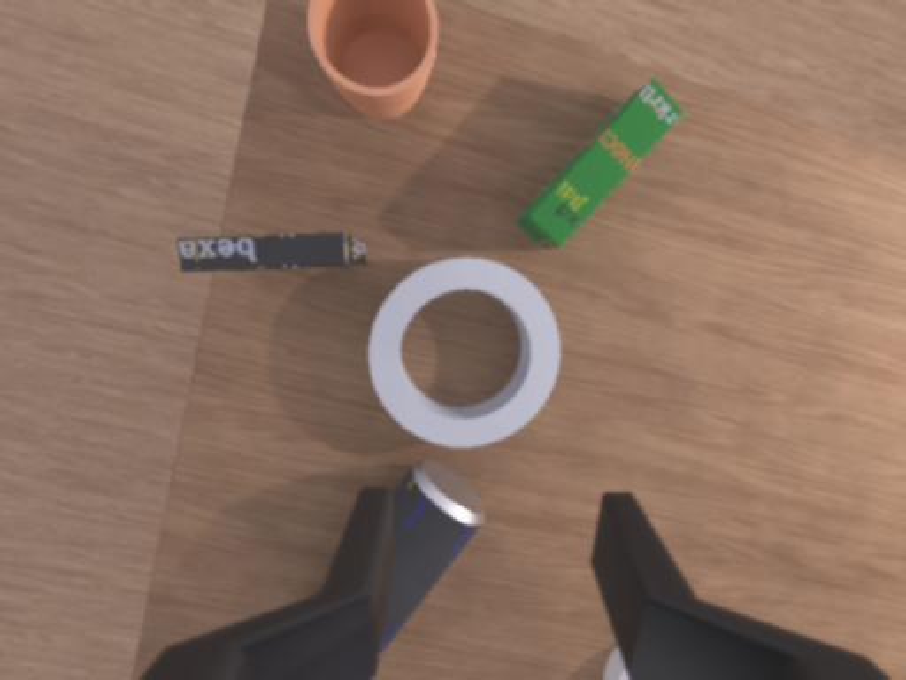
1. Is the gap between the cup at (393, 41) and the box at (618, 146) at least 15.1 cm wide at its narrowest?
no
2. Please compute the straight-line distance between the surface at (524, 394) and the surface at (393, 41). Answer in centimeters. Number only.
20.9
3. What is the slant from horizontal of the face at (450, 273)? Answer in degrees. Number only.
0
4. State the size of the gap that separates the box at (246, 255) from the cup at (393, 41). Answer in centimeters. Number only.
6.3
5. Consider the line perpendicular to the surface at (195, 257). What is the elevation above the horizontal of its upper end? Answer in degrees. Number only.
90
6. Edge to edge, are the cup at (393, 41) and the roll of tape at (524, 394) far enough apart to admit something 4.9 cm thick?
yes
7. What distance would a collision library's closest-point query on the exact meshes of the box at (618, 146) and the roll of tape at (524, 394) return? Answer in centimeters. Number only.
2.3
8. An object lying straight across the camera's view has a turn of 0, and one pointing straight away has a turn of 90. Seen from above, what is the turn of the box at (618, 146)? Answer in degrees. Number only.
47
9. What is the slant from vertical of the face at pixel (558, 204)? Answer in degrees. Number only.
90
